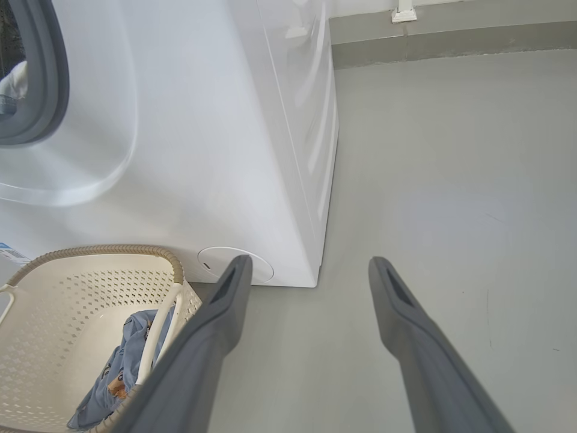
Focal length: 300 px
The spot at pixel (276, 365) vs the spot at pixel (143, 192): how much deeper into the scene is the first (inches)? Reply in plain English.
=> How much farther the spot at pixel (276, 365) is than the spot at pixel (143, 192) from the camera: 3.1 inches.
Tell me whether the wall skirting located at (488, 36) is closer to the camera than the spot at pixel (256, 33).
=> no
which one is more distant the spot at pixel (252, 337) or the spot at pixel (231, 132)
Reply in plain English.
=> Of the spot at pixel (252, 337) and the spot at pixel (231, 132), the one farther from the camera is the spot at pixel (252, 337).
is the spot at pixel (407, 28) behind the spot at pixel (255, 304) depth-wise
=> yes
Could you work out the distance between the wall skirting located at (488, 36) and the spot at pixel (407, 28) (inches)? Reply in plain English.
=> The spot at pixel (407, 28) lies at a distance from the wall skirting located at (488, 36) of about 8.1 inches.
